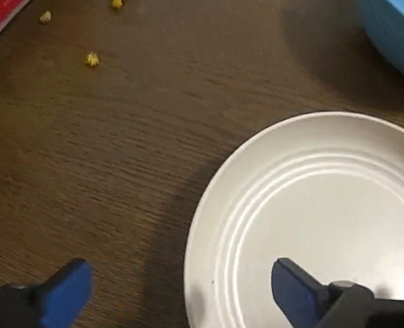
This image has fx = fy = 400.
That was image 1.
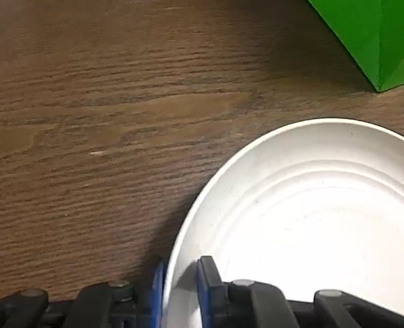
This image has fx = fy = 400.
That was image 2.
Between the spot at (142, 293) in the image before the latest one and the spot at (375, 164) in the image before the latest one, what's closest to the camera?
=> The spot at (142, 293) in the image before the latest one.
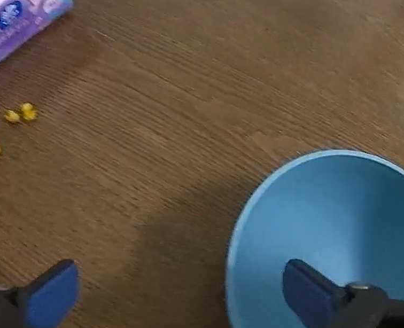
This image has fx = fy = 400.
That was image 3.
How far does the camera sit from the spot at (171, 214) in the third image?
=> 10.6 in.
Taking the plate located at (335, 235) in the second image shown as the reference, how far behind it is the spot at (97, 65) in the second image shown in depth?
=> 1.2 in.
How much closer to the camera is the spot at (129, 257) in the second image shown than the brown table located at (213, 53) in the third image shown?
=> 6.3 in.
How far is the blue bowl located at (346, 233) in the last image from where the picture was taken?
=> 10.2 in.
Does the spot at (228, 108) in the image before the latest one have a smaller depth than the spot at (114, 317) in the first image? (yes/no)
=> No.
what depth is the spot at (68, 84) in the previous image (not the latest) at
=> 8.7 in.
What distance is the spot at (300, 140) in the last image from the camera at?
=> 12.4 in.
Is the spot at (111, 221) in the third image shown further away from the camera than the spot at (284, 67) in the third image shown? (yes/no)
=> No.
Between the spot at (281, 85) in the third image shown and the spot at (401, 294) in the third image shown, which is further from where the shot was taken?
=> The spot at (281, 85) in the third image shown.
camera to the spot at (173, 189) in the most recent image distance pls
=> 11.0 in.
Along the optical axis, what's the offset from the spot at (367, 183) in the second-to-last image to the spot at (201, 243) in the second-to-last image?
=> -1.6 in.
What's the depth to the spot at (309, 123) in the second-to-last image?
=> 7.7 in.
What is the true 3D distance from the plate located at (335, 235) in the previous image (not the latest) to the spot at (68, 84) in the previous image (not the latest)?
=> 6.8 in.
